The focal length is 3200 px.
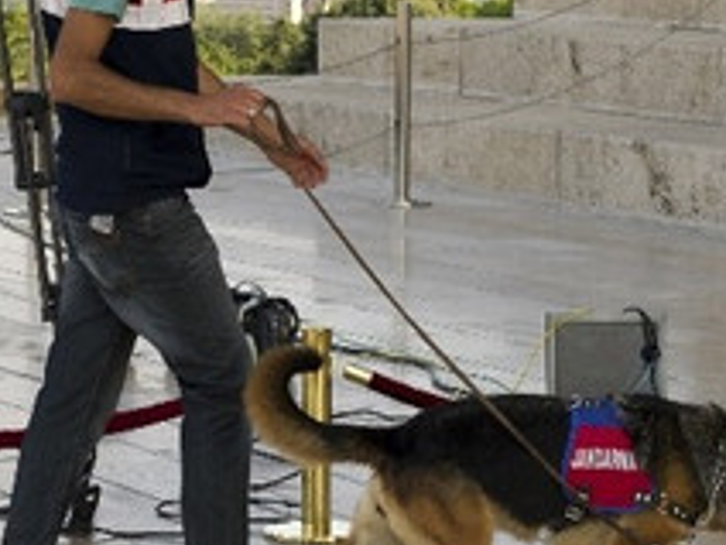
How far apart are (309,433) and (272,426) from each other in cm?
7

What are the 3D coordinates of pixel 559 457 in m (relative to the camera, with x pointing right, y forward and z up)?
(0.39, 6.30, -0.36)

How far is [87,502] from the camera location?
790cm

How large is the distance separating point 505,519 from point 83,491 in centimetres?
185

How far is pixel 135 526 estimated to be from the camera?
26.2ft

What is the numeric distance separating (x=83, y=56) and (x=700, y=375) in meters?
4.59

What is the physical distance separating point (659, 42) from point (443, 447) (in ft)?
35.7

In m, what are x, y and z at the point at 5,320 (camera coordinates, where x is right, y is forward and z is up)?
(-1.32, 11.82, -0.18)

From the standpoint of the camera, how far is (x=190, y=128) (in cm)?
646

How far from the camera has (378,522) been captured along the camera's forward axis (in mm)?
6445

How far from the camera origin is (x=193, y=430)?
663 cm

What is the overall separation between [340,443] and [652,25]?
39.1 feet

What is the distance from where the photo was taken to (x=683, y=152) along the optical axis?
1496 centimetres

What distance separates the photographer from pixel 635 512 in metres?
6.35

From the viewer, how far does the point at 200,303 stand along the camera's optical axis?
21.2ft

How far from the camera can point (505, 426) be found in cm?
628

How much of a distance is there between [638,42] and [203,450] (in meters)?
10.8

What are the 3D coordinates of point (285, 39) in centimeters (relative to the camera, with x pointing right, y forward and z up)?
(-69, 2852, 207)
